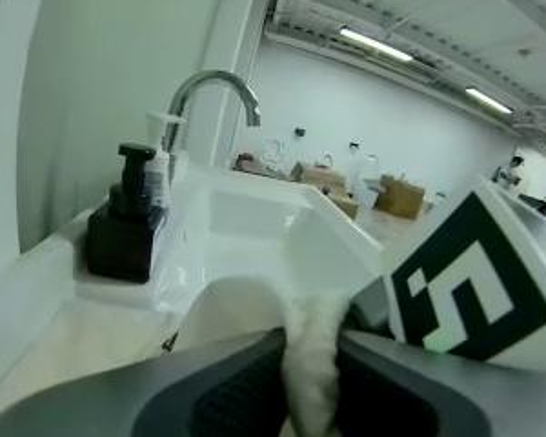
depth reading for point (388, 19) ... 3.03 meters.
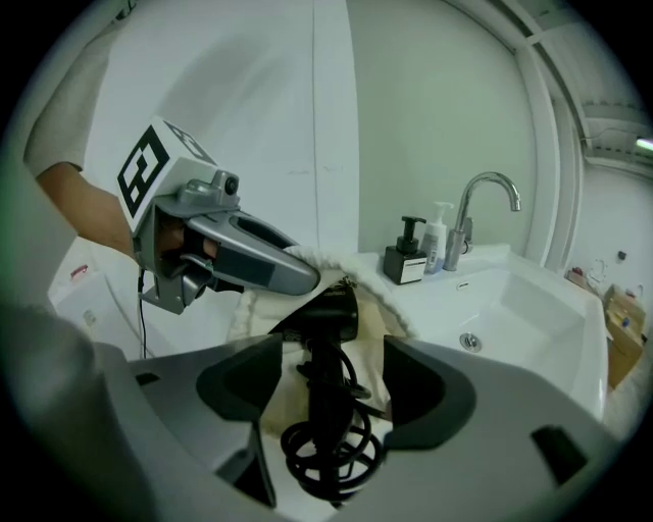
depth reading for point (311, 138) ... 0.28 meters.
